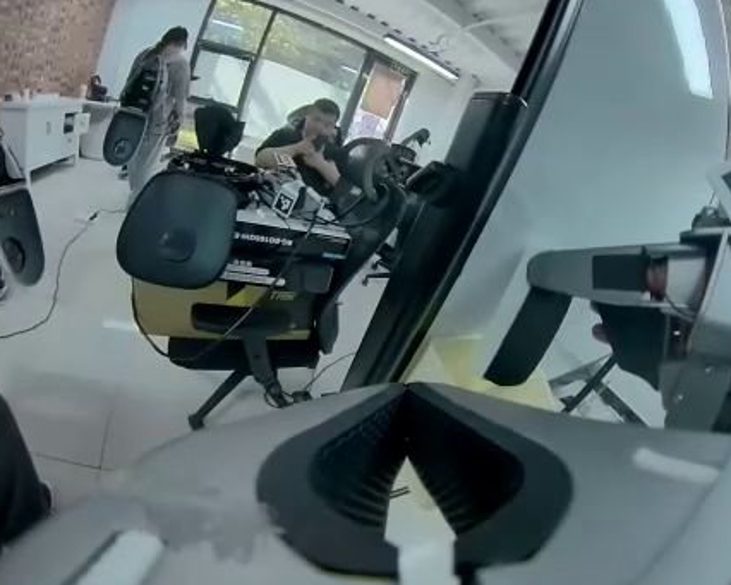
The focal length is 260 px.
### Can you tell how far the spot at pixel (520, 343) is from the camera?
181 millimeters

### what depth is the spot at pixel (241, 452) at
59 millimeters

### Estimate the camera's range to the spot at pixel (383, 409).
92 millimeters

